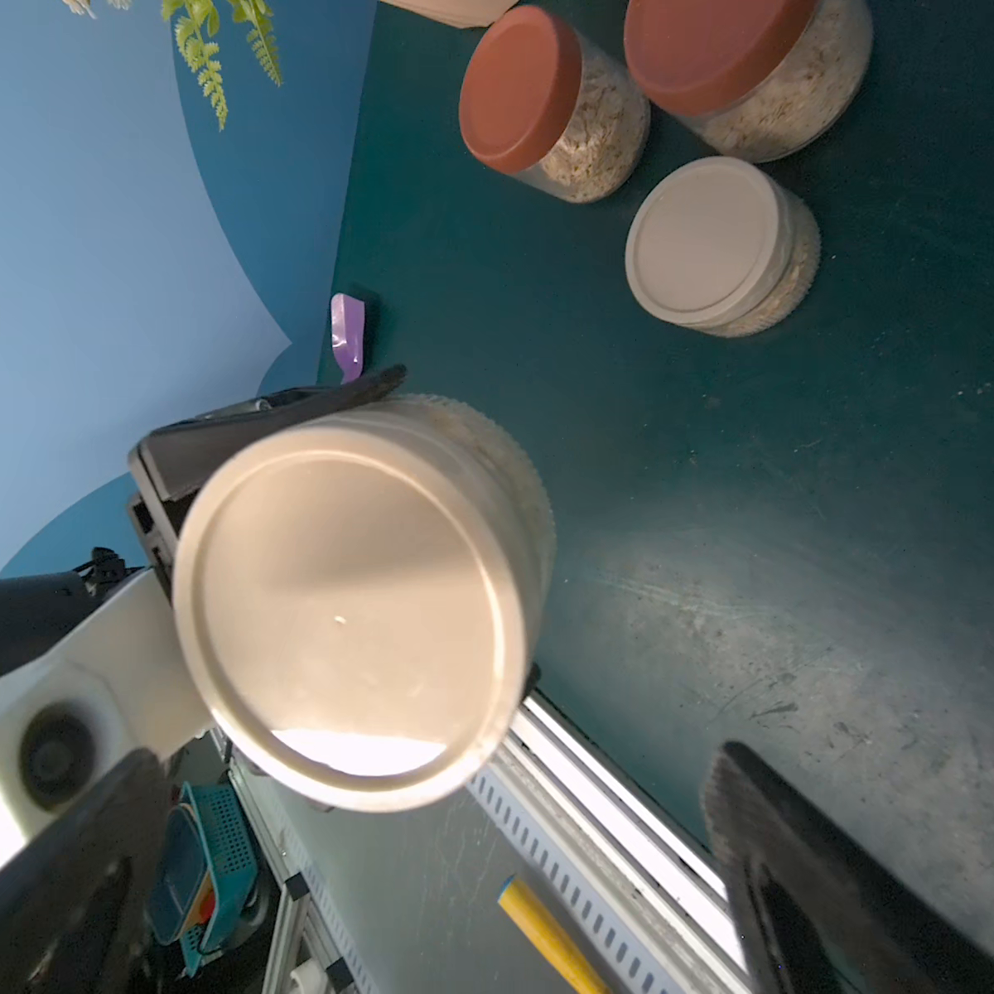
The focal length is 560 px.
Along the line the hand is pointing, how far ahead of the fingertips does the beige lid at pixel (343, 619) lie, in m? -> 0.029 m
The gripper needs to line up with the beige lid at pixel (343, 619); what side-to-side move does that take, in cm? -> left: 1.7 cm
